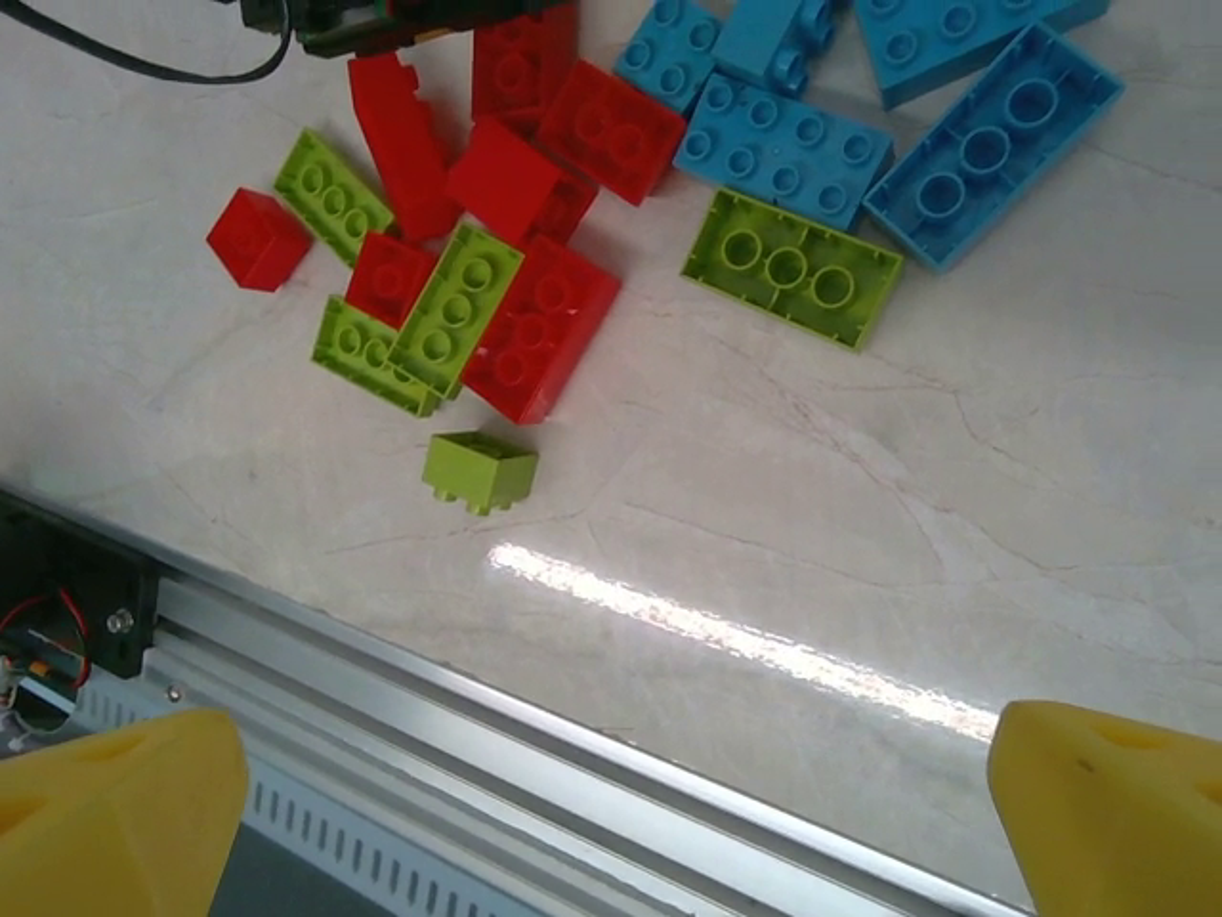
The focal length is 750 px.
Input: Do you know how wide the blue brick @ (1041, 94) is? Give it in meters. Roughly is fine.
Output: 0.03 meters
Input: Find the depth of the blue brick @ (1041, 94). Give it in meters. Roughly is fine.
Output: 0.21 meters
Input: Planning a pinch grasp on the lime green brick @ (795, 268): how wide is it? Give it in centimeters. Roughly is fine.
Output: 3 centimeters
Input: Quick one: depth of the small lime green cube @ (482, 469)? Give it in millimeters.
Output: 279 millimeters
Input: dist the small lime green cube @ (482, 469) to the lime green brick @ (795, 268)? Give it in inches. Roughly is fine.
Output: 5 inches
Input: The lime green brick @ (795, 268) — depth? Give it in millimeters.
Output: 242 millimeters
